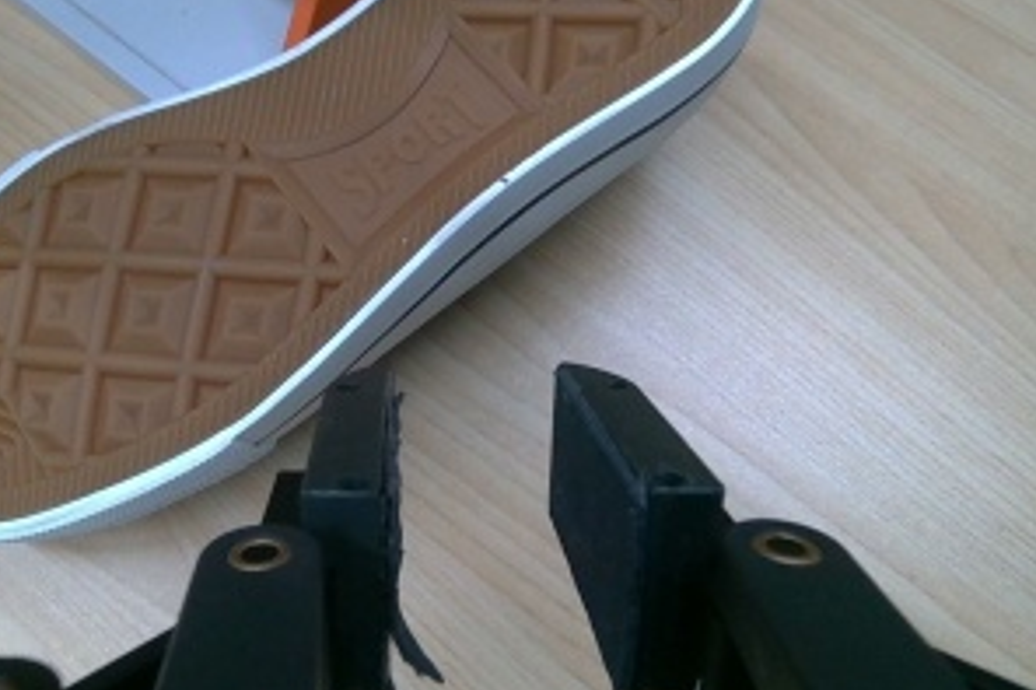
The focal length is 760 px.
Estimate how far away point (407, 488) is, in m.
0.216
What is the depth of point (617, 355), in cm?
22.5
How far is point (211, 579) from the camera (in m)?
0.068
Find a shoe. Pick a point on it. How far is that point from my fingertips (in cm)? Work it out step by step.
Where the fingertips would meet: at (471, 415), depth: about 11.2 cm
Shoe: at (204, 257), depth: about 17.6 cm
Ahead = object depth - fingertip depth = 17.6 - 11.2 = 6.4 cm
Right of the fingertips: about -5.7 cm
Down from the fingertips: about -3.3 cm
Total distance = sqrt(ahead^2 + right^2 + down^2) = sqrt(6.4^2 + (-5.7)^2 + (-3.3)^2) = 9.2 cm
